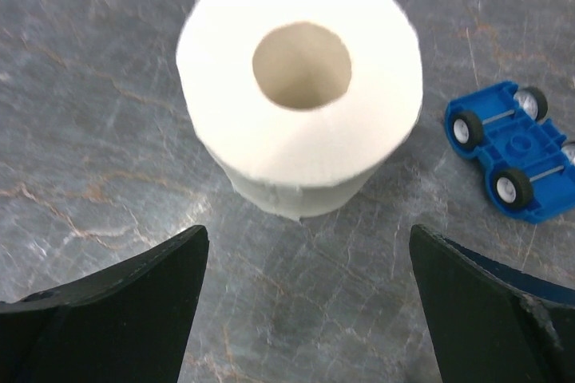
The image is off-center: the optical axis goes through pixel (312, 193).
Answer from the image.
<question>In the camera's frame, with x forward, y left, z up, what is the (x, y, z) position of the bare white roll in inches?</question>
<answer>(6.2, 0.2, 2.2)</answer>
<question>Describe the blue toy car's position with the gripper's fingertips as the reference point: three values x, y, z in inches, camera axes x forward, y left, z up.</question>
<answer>(2.4, -5.7, 1.3)</answer>
